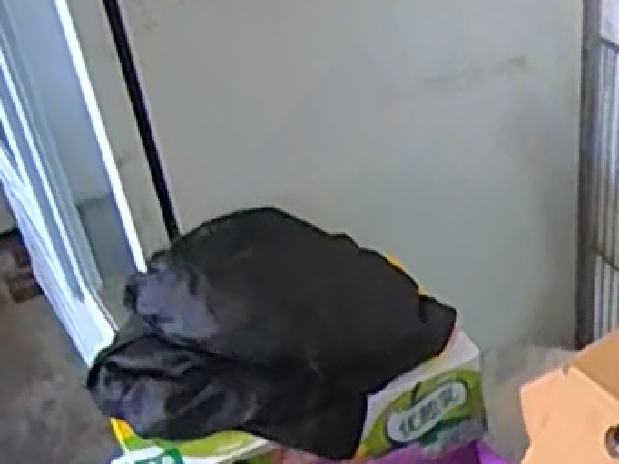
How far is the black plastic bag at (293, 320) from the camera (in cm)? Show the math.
Edges: (100, 350), (445, 347)
True size ≈ 33.2 cm
Size in pixels = sqrt((445 - 100)^2 + (350 - 347)^2) = 345 px
Focal length ≈ 1090 px
Depth = focal length * true size / size in pixels = 1090 * 33.2 / 345 = 104.9 cm
